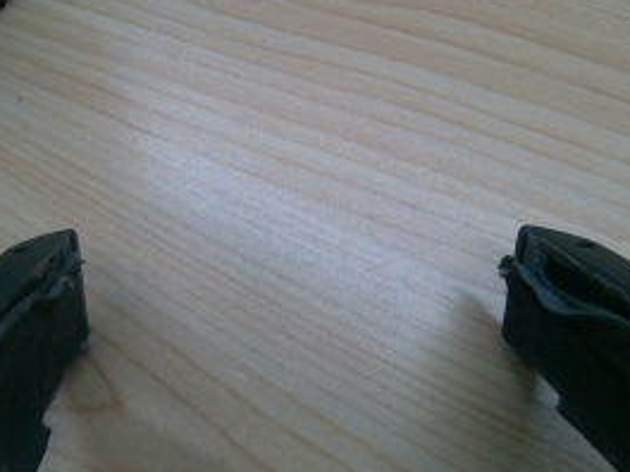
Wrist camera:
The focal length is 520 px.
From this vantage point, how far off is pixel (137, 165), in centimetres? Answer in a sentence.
The range from the camera to pixel (137, 165) is 11.5 centimetres.
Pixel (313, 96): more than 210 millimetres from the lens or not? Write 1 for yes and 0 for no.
0
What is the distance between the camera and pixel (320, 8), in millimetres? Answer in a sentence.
The range from the camera to pixel (320, 8) is 145 millimetres.
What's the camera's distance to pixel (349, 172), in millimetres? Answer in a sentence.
The depth of pixel (349, 172) is 120 millimetres.
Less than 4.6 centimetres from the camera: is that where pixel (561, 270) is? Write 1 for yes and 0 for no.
0
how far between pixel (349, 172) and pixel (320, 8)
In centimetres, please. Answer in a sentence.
Measured point to point, pixel (349, 172) and pixel (320, 8) are 5.6 centimetres apart.
